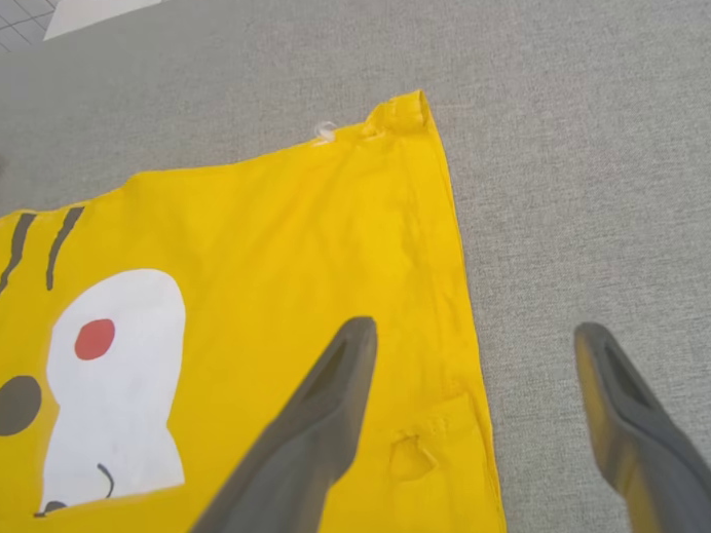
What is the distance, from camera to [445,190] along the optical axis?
0.809ft

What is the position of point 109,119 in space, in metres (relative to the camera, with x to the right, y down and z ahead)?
(-0.157, -0.095, 0.365)

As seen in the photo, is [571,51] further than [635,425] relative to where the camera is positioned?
Yes

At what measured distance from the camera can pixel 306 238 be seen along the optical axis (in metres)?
0.261

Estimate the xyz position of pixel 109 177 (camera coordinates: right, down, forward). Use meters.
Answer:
(-0.144, -0.053, 0.336)

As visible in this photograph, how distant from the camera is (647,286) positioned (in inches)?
7.79

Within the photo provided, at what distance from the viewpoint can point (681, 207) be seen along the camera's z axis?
207 mm

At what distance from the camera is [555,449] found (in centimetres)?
18.8

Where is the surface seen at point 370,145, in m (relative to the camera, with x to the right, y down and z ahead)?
(0.009, -0.063, 0.271)

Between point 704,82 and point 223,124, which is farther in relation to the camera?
point 223,124

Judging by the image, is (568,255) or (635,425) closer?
(635,425)

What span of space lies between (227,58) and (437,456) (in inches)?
11.35

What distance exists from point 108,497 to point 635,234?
0.264 m

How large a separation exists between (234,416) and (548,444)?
137 millimetres

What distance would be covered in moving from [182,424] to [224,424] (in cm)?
2.1

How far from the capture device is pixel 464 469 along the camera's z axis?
19.0cm

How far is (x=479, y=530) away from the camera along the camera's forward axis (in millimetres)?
181

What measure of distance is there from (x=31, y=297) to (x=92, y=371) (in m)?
0.068

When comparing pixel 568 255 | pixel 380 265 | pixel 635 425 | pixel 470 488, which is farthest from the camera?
pixel 380 265

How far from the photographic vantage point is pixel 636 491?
0.067m

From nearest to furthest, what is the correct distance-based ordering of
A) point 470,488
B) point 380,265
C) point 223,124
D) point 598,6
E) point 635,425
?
point 635,425, point 470,488, point 380,265, point 598,6, point 223,124

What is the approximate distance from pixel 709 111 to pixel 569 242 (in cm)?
10.0

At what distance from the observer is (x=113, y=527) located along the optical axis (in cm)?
23.7
